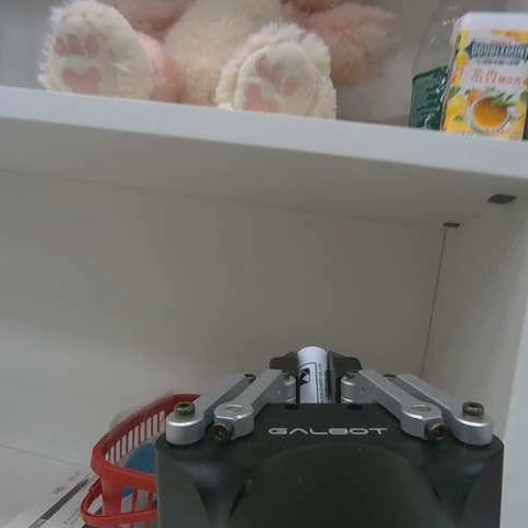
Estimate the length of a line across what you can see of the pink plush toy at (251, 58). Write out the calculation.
True size ≈ 24.6 cm
Endpoints: (44, 58), (384, 58)
Size in pixels = 384 − 44 = 340 px
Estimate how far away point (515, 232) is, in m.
0.234
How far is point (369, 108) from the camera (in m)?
0.436
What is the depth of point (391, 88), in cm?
43.4
